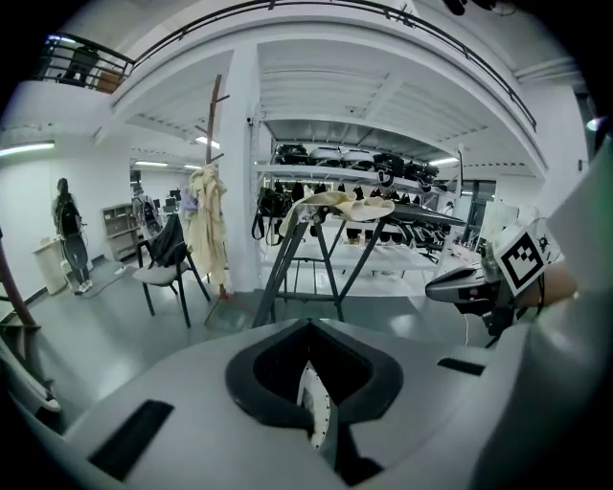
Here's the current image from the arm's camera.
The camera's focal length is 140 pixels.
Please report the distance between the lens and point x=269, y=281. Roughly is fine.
I'd say 19 in.
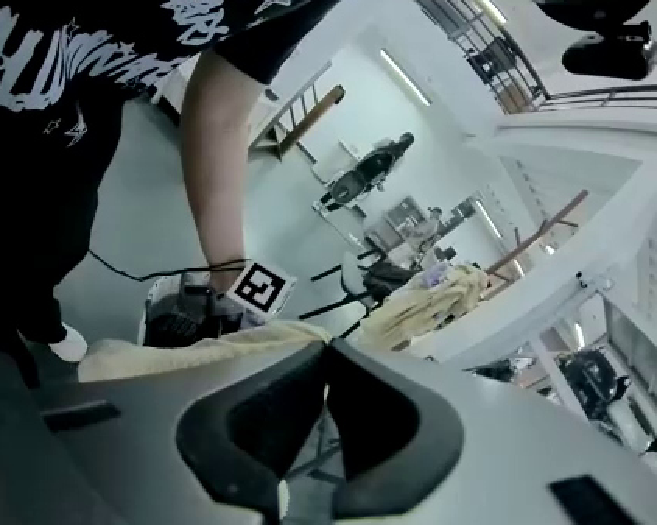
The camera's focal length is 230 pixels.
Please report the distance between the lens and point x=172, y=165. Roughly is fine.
I'd say 57 in.
